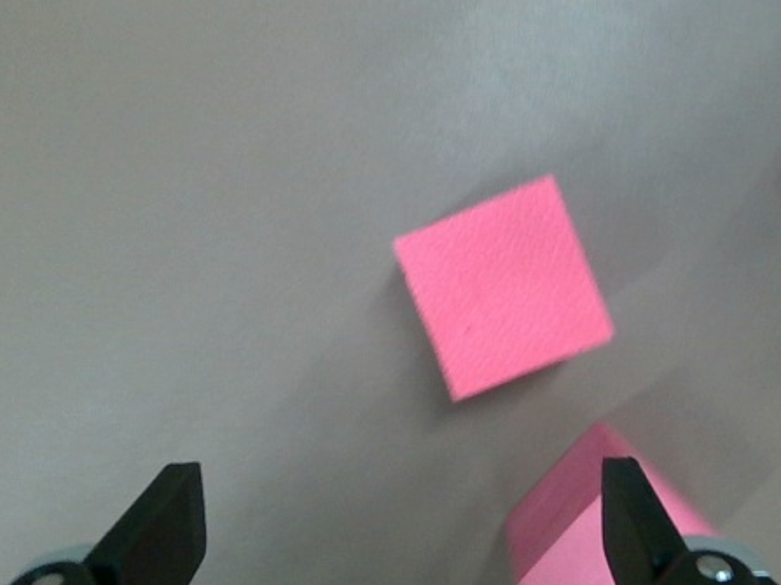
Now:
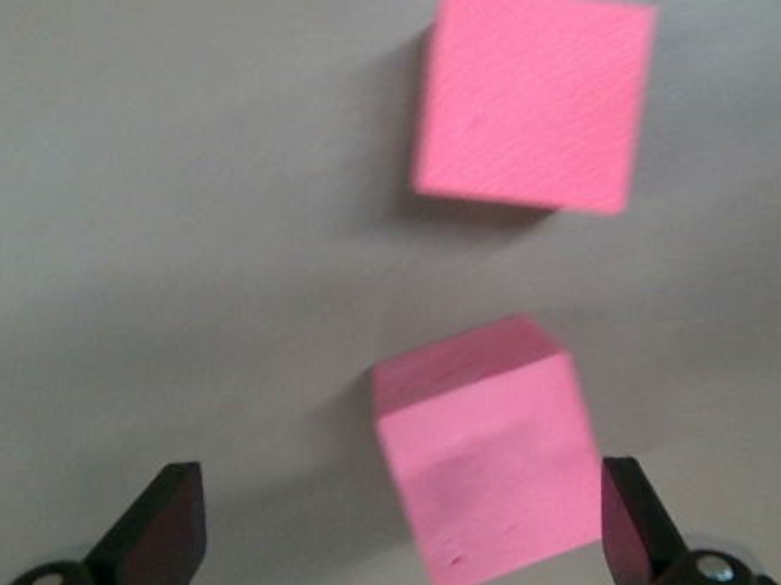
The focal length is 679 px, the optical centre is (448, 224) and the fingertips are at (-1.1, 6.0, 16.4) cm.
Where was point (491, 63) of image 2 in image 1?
[456, 283]
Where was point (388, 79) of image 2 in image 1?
[397, 300]
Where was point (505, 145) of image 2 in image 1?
[500, 334]
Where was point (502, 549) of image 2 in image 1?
out of view
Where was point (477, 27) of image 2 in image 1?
[432, 264]
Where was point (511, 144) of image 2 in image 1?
[503, 331]
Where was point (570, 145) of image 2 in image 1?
[547, 308]
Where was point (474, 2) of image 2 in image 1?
[419, 249]
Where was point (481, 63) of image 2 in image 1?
[449, 287]
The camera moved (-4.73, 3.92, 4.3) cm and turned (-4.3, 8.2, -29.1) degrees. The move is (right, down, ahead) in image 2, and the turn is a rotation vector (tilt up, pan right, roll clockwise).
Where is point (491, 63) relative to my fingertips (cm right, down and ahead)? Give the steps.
Match in image 1: (456, 283)
Lens distortion: small
Without the rotation = (456, 283) rotated by (4.3, -8.2, 29.1) degrees = (345, 206)
Shift in x = 345 - 491 = -146 px
Pixels from centre = 345 - 448 = -103 px
Depth = (focal length × move right - pixels from centre × move ahead) / shift = (679 × (-4.73) - (-103) × 4.3) / (-146) = (-3211.67 - (-442.9)) / (-146) = -2768.77 / (-146) = 19.0 cm
Right of the camera = (x - centre x) × depth / focal length = (491 - 448) × 19.0 / 679 = 1.2 cm
Down from the camera = (y - centre y) × depth / focal length = (63 - 224) × 19.0 / 679 = -4.5 cm
From the fingertips = (right, down, depth) - fingertips = (1.2, -4.5, 19.0) - (-1.1, 6.0, 16.4) = (2.3, -10.5, 2.6) cm
Between the fingers? no
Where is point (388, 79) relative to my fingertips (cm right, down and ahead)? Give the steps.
Match in image 1: (397, 300)
Lens distortion: small
Without the rotation = (397, 300) rotated by (4.3, -8.2, 29.1) degrees = (283, 192)
Shift in y = 192 - 79 = 113 px
Pixels from centre = 192 - 224 = -32 px
Depth = (focal length × move down - pixels from centre × move ahead) / shift = (679 × 3.92 - (-32) × 4.3) / 113 = (2661.68 - (-137.6)) / 113 = 2799.28 / 113 = 24.8 cm
Right of the camera = (x - centre x) × depth / focal length = (388 - 448) × 24.8 / 679 = -2.2 cm
Down from the camera = (y - centre y) × depth / focal length = (79 - 224) × 24.8 / 679 = -5.3 cm
From the fingertips = (right, down, depth) - fingertips = (-2.2, -5.3, 24.8) - (-1.1, 6.0, 16.4) = (-1.1, -11.3, 8.4) cm
Between the fingers? no
